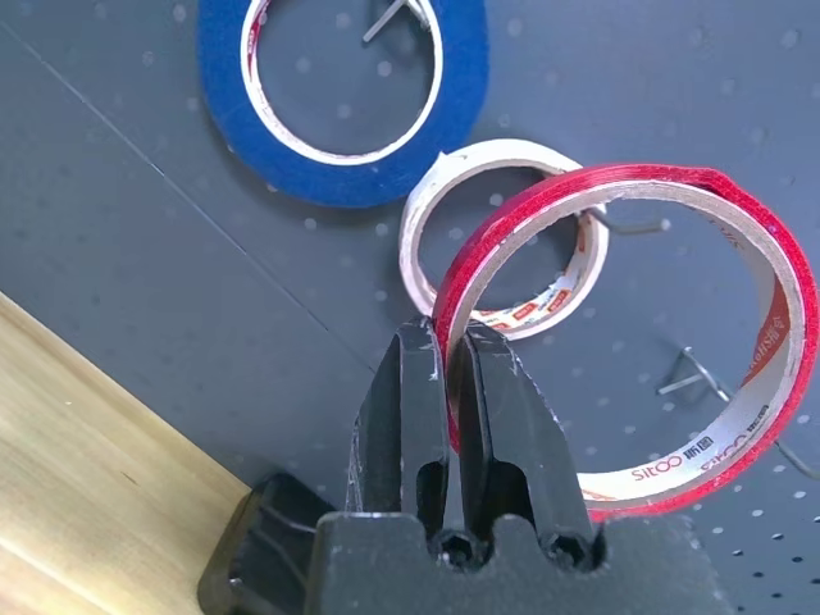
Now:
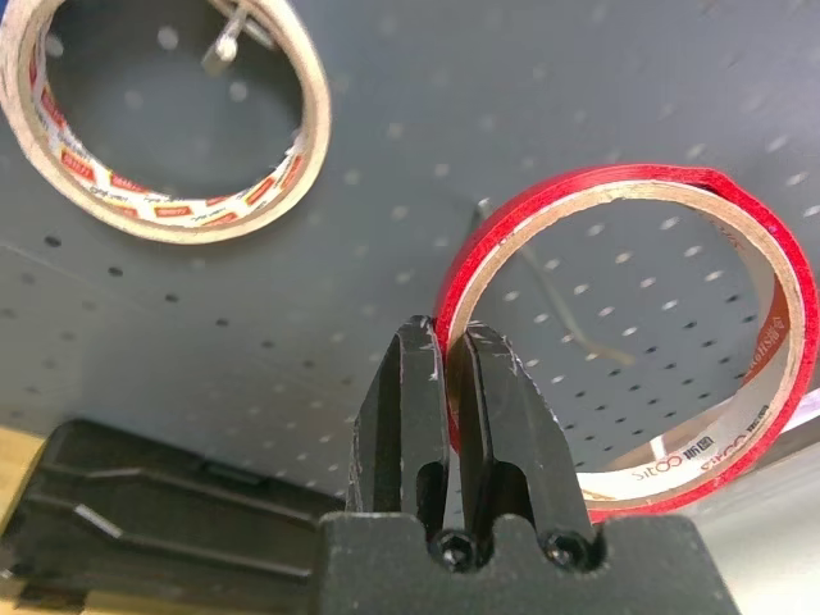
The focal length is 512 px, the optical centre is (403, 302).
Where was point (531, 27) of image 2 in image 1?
hidden
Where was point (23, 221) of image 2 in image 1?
[337, 300]
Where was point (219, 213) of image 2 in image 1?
[494, 320]
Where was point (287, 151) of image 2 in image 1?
[554, 283]
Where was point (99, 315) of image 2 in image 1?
[350, 385]
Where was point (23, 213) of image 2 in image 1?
[340, 294]
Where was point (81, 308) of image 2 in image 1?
[340, 375]
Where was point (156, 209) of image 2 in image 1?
hidden
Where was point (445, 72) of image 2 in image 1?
[691, 245]
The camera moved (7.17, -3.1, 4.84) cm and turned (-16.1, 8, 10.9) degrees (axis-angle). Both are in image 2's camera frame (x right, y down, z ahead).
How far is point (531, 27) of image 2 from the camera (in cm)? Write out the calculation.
Match in image 1: hidden, so can't triangulate
Estimated depth ≈ 17.6 cm
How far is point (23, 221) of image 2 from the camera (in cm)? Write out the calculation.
Match in image 1: (337, 300)
Lens distortion: small
Corrected for the turn = (337, 300) rotated by (16.1, -8, -10.9) degrees = (245, 171)
Parallax in x = 245 − 23 = 222 px
Pixels from centre = 245 − 403 = -158 px
Depth = (focal length × move right − pixels from centre × move ahead) / parallax = (512 × 7.17 − (-158) × 4.84) / 222 = (3671.04 − (-764.72)) / 222 = 4435.76 / 222 = 20.0 cm
